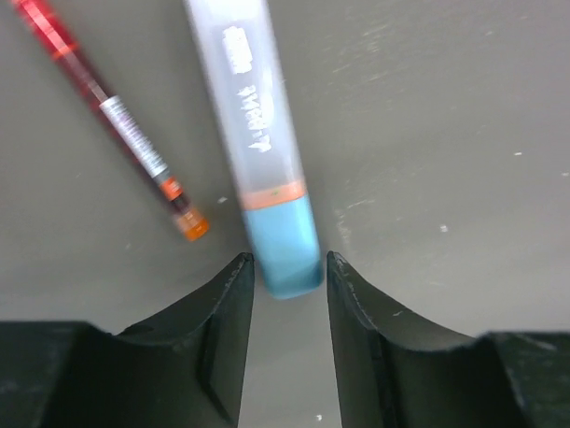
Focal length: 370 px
How far off is the surface at column 279, row 217 from whoever took this picture?
Seen from the camera, the surface at column 279, row 217 lies at a depth of 12.8 centimetres.
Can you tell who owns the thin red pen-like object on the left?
No, I can't tell who owns it from the photo.
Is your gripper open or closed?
It is partly open, with a gap between the fingertips.
Could you estimate how far the surface at column 60, row 7 is from the camera?
Seen from the camera, the surface at column 60, row 7 lies at a depth of 11.9 centimetres.
What distance is the marker at pixel column 258, row 131 from the camera at?
The range from the camera to the marker at pixel column 258, row 131 is 11.7 centimetres.
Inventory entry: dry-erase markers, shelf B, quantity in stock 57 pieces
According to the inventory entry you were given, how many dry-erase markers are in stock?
57 pieces
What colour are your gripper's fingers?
Black
Between the surface at column 253, row 416 and the surface at column 106, row 63, what's closest to the camera?
Comparing the surface at column 253, row 416 and the surface at column 106, row 63, the smaller distance from the camera belongs to the surface at column 106, row 63.
